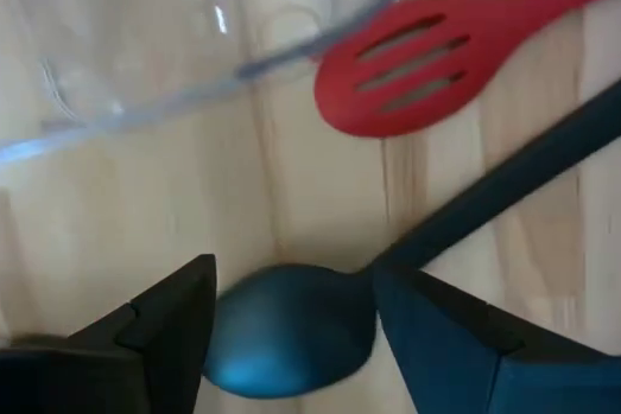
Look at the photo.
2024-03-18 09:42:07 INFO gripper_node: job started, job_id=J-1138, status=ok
1. Is the black ladle at pixel <286, 336> less than 6 centimeters from the gripper's fingertips? (Y/N)
N
2. How far does the TCP still need to travel forward to reach the level of the red slotted spoon at pixel <413, 75>? A rough figure will do.
7 centimeters
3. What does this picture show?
A dark gripper is over a black spoon on a pale wooden surface, with a red slotted utensil and a clear object nearby.
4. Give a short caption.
Gripper over a black spoon
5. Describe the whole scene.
Two dark gripper fingers sit at the bottom of the view, on either side of the bowl of a black spoon whose handle runs up to the right. A red slotted utensil is at the top, and a clear, see-through object is at the upper left. Everything rests on a light wooden surface with visible grain.
6. Lateral offset direction of the red slotted spoon at pixel <413, 75> relative to the TCP: left or right?
right
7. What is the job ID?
J-1138
